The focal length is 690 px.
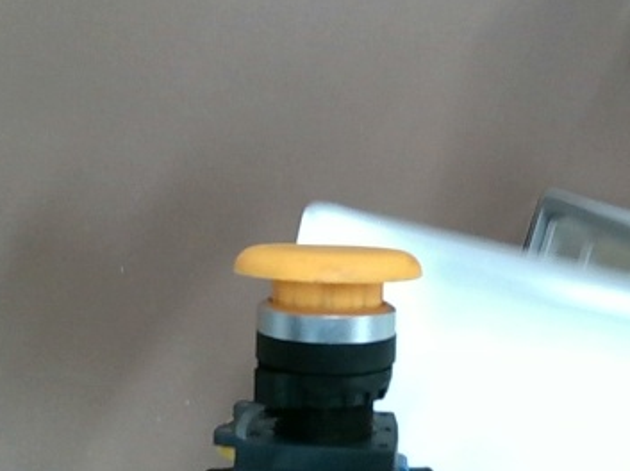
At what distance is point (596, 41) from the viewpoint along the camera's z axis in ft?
1.48

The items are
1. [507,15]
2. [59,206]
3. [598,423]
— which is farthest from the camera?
[59,206]

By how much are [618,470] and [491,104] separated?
26.6 cm

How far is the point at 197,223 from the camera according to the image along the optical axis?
486 mm

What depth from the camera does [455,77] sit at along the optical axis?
1.509 feet

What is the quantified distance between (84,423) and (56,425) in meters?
0.02

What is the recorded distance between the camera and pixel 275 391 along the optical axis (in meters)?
0.14

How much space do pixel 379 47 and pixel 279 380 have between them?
0.36 meters

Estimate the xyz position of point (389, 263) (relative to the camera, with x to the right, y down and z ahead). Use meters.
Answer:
(0.016, 0.006, 0.143)

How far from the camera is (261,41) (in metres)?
0.46

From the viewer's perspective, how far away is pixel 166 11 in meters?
0.46

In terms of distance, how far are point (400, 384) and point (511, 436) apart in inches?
2.01

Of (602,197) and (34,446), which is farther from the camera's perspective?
(34,446)

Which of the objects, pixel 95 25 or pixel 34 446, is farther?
pixel 34 446

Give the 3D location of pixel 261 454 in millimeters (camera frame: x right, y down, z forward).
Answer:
(-10, 43, 136)

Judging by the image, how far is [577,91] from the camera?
459 mm

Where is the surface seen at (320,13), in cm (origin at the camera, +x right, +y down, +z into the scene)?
(0.4, -14.5, 45.4)

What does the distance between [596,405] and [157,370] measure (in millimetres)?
334

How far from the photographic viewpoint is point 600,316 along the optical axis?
0.26 meters

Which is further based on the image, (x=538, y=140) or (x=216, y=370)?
(x=216, y=370)

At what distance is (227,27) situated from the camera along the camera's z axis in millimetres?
458

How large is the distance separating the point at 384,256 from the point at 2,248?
16.49 inches

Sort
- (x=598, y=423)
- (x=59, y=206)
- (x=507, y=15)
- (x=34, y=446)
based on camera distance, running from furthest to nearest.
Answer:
(x=34, y=446), (x=59, y=206), (x=507, y=15), (x=598, y=423)
